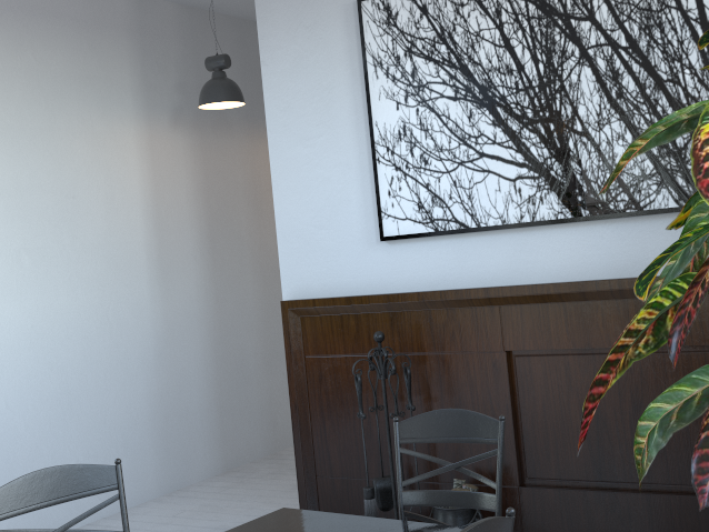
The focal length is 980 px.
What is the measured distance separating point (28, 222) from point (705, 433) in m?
4.06

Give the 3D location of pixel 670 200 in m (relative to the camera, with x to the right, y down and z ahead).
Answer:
(1.39, -0.29, 4.30)

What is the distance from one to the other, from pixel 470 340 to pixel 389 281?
552 mm

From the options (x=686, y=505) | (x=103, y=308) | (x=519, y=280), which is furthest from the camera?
(x=103, y=308)

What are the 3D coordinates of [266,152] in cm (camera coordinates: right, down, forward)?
(-69, -88, 762)

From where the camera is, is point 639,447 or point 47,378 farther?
point 47,378

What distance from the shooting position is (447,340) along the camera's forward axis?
16.2 feet

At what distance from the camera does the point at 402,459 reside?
5129 mm

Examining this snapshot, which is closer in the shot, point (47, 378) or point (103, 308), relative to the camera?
point (47, 378)

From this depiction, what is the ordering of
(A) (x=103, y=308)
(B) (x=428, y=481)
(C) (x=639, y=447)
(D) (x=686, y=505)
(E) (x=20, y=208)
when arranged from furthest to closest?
(A) (x=103, y=308) → (E) (x=20, y=208) → (B) (x=428, y=481) → (D) (x=686, y=505) → (C) (x=639, y=447)

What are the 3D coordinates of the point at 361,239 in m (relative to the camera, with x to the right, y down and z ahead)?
(0.04, -0.14, 5.21)

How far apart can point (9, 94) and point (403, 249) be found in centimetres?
247

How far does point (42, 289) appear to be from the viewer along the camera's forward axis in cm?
574

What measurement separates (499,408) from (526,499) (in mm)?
445

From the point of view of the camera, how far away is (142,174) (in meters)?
6.48

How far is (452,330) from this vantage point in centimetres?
492

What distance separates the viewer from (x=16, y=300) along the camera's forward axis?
18.3 ft

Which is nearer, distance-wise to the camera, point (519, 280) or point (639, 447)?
point (639, 447)

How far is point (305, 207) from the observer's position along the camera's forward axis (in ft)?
17.7

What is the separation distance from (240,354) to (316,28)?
9.17ft

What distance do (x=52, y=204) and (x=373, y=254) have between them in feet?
6.65

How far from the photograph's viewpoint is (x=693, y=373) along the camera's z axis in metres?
3.27

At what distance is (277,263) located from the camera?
7.64 metres
